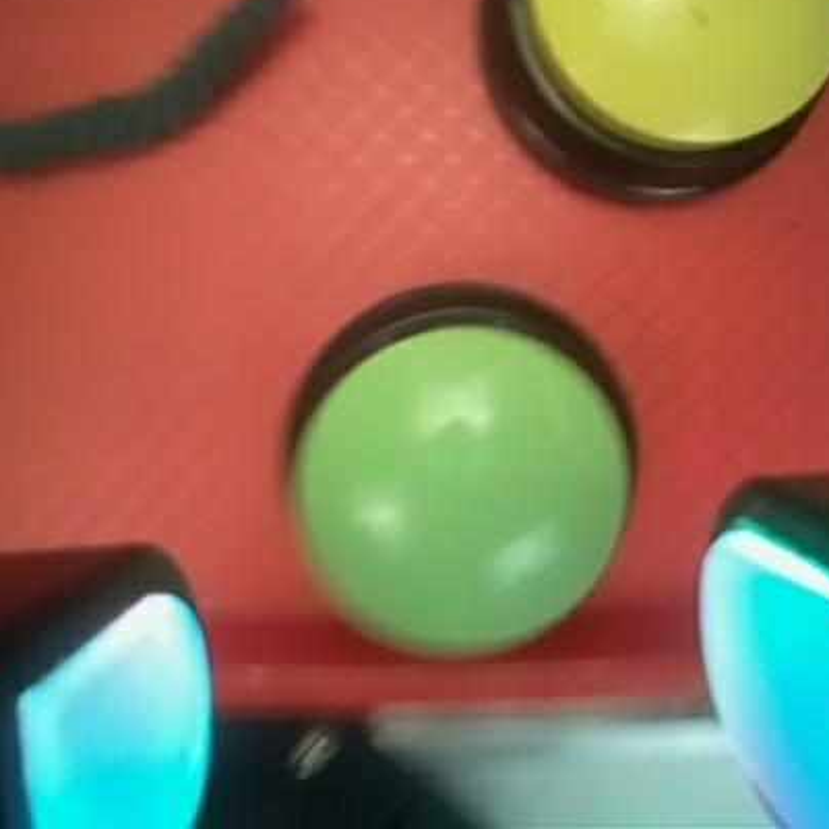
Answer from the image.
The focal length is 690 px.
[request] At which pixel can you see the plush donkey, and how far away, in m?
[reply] Not visible
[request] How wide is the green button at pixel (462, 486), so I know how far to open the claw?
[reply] Approximately 0.073 m
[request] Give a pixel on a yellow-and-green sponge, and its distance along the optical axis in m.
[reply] Not found
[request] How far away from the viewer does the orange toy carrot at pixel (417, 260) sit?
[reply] Not in the image
